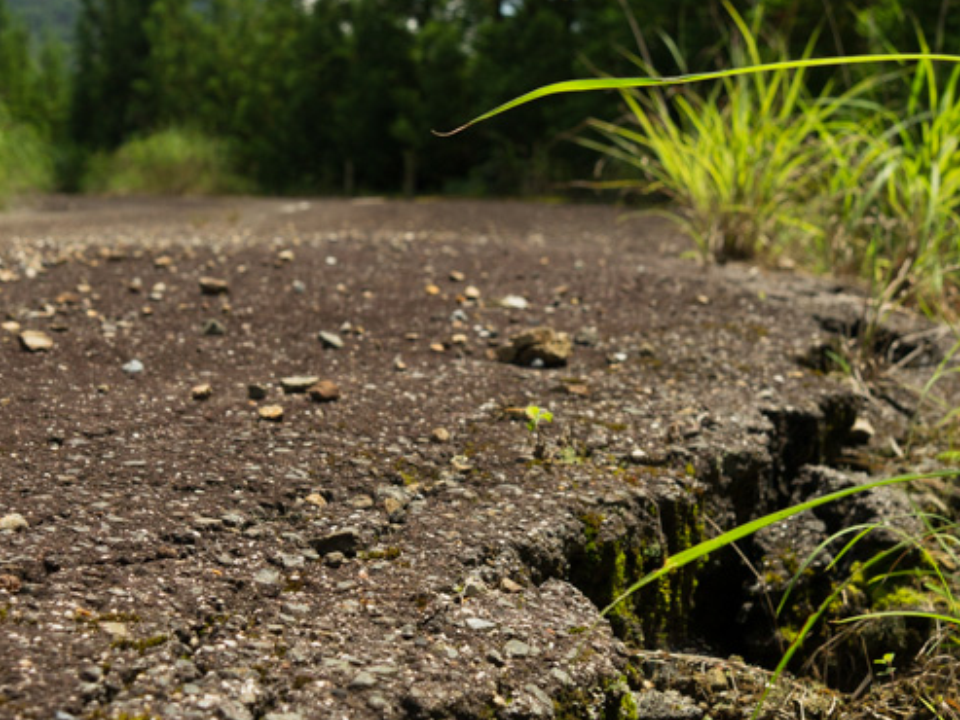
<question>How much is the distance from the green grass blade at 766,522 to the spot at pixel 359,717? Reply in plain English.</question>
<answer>It's about 232 millimeters.</answer>
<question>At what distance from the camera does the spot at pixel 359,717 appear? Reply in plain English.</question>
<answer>It's about 676 millimeters away.</answer>
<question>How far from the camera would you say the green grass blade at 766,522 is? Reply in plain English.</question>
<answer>It's about 678 millimeters away.</answer>
